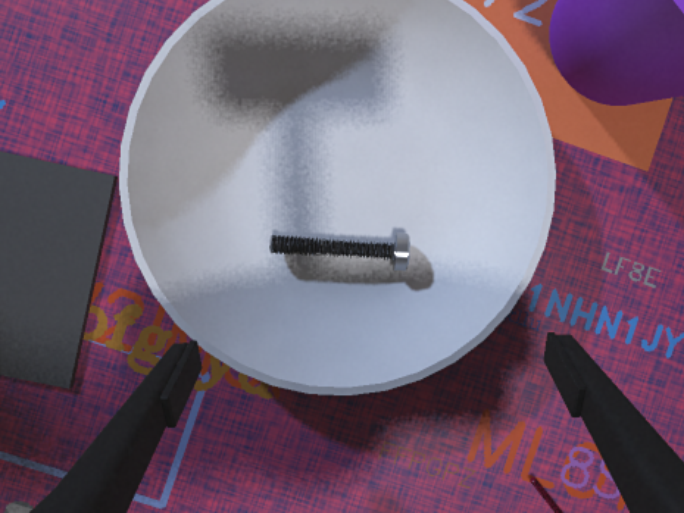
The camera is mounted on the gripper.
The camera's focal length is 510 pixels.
Should the hand be moved left or right to match up with the bowl at (337, 156)?
left

does the gripper need to shift right to line up with the bolt at (544, 496)
Yes or no?
yes

Would a move to the left bring the gripper in line with the cup at (652, 27)? Yes or no?
no

Is the spot at (599, 119) positioned to the left or right of the gripper in this frame?
right

Relative move from jaws to the bolt at (349, 249)? [cm] Positive means right and up and forward.
[-0.9, +0.9, +5.3]

Which way is the spot at (66, 202) from the gripper, left or right?
left

